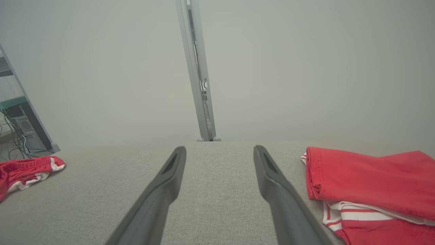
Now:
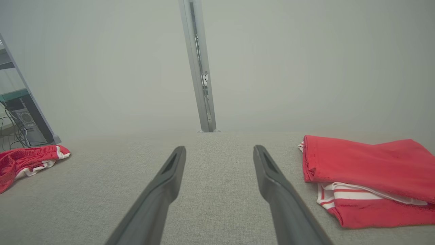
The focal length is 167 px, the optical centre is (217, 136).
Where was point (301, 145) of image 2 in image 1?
[304, 157]
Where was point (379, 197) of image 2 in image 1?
[389, 217]
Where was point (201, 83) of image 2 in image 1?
[200, 89]
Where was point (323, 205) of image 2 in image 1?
[330, 226]
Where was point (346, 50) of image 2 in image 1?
[347, 56]
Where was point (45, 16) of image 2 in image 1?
[43, 24]
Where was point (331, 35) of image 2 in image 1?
[332, 41]
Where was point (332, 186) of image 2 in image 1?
[339, 206]
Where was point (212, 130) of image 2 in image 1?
[211, 138]
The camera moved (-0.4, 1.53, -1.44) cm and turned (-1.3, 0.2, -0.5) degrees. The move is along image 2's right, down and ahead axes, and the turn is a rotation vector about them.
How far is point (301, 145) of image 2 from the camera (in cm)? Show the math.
In image 1: (304, 157)
Lens distortion: small
Without the rotation = (304, 157) rotated by (1.3, -0.2, 0.5) degrees = (303, 154)
Shift in y = 154 - 145 = 9 px, too small to triangulate
Estimated depth ~ 33.7 cm
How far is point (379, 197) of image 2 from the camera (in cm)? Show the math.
In image 1: (389, 217)
Lens distortion: too large to triangulate
Estimated depth ~ 19.8 cm
